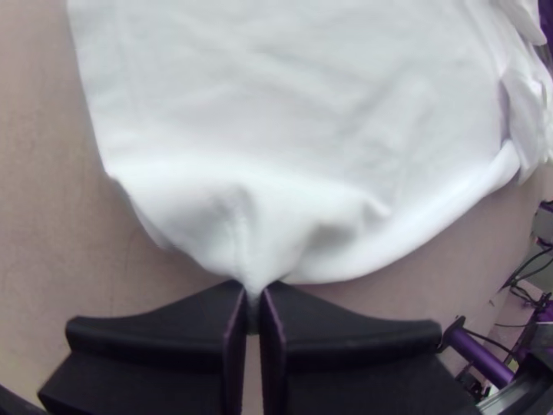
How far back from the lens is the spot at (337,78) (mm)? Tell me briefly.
The spot at (337,78) sits 129 millimetres from the camera.
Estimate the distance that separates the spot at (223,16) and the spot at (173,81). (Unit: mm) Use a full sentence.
In the real scene, the spot at (223,16) and the spot at (173,81) are separated by 41 millimetres, point to point.
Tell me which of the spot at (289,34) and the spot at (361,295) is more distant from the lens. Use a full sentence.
Of the spot at (289,34) and the spot at (361,295), the more remote from the camera is the spot at (361,295).
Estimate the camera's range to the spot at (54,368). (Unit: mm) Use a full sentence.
The camera is separated from the spot at (54,368) by 114 millimetres.
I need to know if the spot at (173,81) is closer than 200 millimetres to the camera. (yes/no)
yes
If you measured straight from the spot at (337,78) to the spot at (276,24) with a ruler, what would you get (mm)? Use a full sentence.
The actual distance between the spot at (337,78) and the spot at (276,24) is close to 43 millimetres.
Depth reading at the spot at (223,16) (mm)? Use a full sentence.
The estimated depth of the spot at (223,16) from the camera is 101 millimetres.
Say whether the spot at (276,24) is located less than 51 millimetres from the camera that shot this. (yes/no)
no
